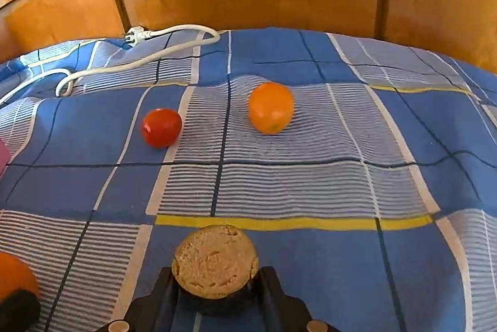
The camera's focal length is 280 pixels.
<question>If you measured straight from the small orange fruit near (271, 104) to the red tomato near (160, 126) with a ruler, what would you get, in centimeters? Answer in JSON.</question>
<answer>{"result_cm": 7.6}</answer>
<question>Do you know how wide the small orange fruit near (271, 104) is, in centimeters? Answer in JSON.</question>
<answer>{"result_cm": 3.1}</answer>
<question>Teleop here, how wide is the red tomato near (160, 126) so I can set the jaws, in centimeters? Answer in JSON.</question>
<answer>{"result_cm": 2.8}</answer>
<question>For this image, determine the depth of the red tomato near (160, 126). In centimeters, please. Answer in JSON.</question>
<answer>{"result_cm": 18.2}</answer>
